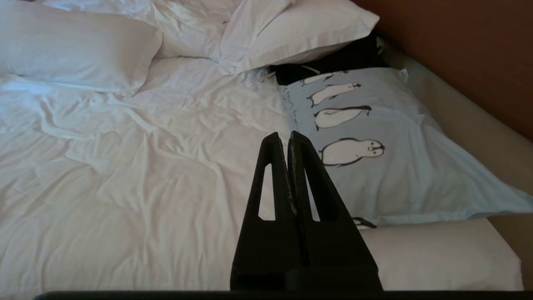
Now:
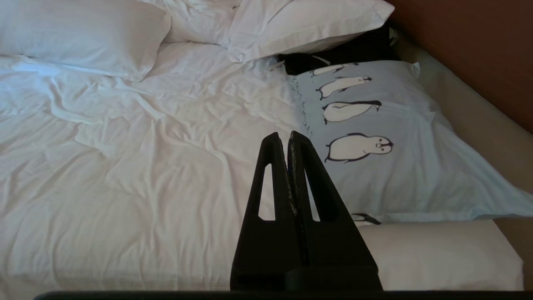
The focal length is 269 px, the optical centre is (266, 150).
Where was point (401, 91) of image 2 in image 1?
[390, 96]
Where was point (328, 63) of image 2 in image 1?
[318, 72]
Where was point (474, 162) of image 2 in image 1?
[465, 161]
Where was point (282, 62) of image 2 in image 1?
[273, 73]
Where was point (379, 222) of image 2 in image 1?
[375, 226]
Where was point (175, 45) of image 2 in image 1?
[166, 60]
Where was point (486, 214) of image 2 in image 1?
[480, 213]
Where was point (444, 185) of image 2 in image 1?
[437, 185]
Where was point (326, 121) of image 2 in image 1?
[318, 128]
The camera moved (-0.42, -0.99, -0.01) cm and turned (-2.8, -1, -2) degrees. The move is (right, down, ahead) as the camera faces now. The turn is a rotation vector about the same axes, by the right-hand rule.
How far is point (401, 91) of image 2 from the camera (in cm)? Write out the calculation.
Match in image 1: (390, 96)
Lens distortion: small
Corrected for the turn = (390, 96) rotated by (2.8, 1, 2) degrees = (399, 86)
Disparity in y = 86 - 91 = -5 px, too small to triangulate
Estimated depth ≈ 56.0 cm
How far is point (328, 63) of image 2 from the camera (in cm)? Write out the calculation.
Match in image 1: (318, 72)
Lens distortion: small
Corrected for the turn = (318, 72) rotated by (2.8, 1, 2) degrees = (327, 59)
Disparity in y = 59 - 63 = -4 px, too small to triangulate
Estimated depth ≈ 92.8 cm
